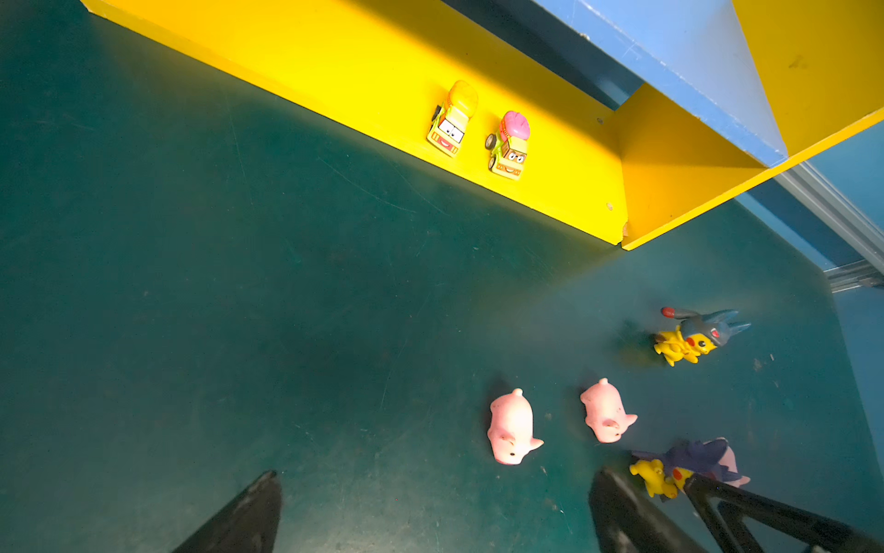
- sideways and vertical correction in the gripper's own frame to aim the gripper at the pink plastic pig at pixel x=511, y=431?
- Right: 5.2 centimetres, down: 8.5 centimetres
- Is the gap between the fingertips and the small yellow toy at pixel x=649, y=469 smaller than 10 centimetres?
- No
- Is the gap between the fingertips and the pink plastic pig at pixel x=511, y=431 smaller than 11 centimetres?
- No
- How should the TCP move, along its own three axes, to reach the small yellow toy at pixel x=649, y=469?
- Right: 18.0 centimetres, down: 14.8 centimetres, forward: 11.1 centimetres
